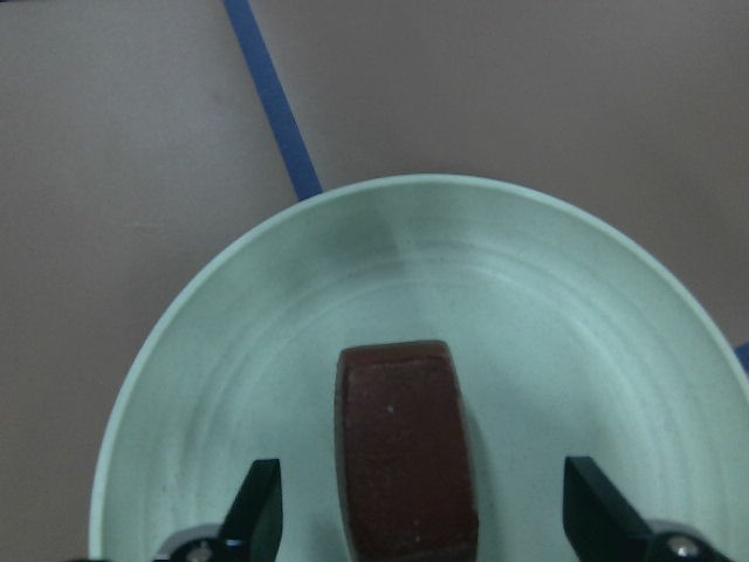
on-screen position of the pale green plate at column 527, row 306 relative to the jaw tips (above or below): above
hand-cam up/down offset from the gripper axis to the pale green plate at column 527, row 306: up 46 mm
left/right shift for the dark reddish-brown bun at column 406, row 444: left 5 mm
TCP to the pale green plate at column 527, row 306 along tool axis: 36 mm
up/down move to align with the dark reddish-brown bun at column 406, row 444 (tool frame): up 19 mm
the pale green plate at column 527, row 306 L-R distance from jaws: right 40 mm
